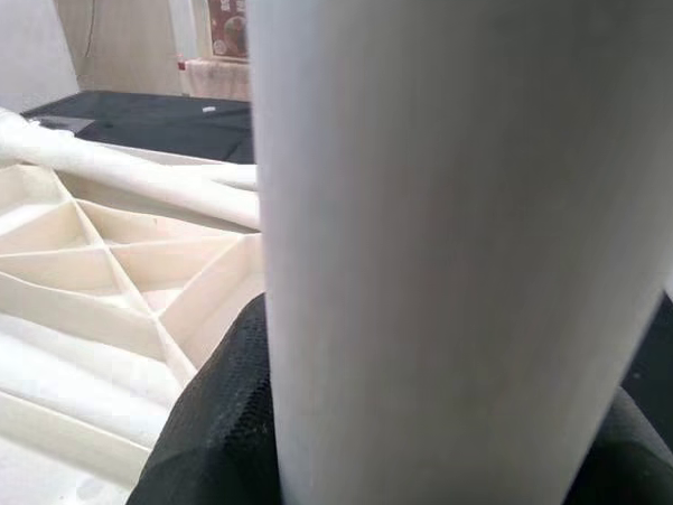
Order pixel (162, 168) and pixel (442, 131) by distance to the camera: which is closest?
pixel (442, 131)

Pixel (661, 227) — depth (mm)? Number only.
47

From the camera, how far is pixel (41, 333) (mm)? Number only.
248

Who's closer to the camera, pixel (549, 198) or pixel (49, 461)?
pixel (549, 198)

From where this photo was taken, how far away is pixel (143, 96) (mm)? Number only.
836

